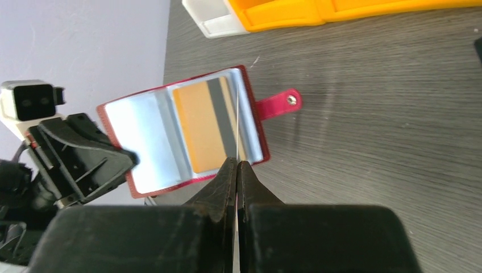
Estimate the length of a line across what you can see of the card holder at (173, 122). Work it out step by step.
Real size: about 17.9 cm
Opposite edges: (127, 150), (300, 96)
Size in the image = sqrt((300 - 127)^2 + (150 - 96)^2) = 181 px
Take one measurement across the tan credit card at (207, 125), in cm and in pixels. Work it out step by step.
Real size: about 5.3 cm
Opposite edges: (182, 132), (235, 118)
Size in the image = sqrt((235 - 182)^2 + (132 - 118)^2) = 55 px
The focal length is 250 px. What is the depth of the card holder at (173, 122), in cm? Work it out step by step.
Distance = focal length * real size / size in the image = 250 * 17.9 / 181 = 24.7 cm
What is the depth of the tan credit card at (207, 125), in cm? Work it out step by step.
Distance = focal length * real size / size in the image = 250 * 5.3 / 55 = 24.1 cm
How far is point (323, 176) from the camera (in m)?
0.249
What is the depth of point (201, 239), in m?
0.036
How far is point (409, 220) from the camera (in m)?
0.185
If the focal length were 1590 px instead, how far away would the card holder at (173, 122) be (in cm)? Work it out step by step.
Distance = focal length * real size / size in the image = 1590 * 17.9 / 181 = 157.2 cm
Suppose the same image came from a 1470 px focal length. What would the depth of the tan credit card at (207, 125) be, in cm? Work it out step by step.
Distance = focal length * real size / size in the image = 1470 * 5.3 / 55 = 141.7 cm
